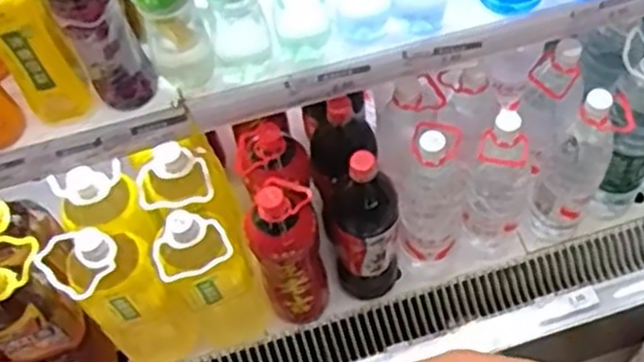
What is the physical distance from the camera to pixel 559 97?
1044 millimetres

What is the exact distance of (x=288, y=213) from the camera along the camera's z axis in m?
0.920

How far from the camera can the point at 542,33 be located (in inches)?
36.89

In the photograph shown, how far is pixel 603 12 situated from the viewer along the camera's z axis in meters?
0.930

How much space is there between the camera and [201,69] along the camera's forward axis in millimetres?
921

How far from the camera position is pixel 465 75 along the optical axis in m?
1.007

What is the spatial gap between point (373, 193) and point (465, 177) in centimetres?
13.8

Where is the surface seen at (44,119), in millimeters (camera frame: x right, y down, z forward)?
(-295, -61, 872)

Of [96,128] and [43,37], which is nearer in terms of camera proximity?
[43,37]

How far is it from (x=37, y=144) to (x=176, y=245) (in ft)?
0.597

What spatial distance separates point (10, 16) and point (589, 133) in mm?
693

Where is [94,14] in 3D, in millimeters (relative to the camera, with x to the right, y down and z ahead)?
(-209, -152, 766)

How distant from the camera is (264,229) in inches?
37.80

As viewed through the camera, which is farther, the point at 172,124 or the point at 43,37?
the point at 172,124

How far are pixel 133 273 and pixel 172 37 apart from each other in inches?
11.48

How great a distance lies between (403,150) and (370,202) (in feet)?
0.373

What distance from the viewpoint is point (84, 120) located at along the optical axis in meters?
0.877

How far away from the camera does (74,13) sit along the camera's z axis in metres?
0.760

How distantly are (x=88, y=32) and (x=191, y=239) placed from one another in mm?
261

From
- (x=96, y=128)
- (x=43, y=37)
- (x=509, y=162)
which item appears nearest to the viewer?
(x=43, y=37)

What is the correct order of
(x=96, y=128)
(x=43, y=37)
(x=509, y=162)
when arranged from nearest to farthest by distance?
(x=43, y=37), (x=96, y=128), (x=509, y=162)

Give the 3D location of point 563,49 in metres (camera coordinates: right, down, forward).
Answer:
(0.321, -0.171, 0.995)
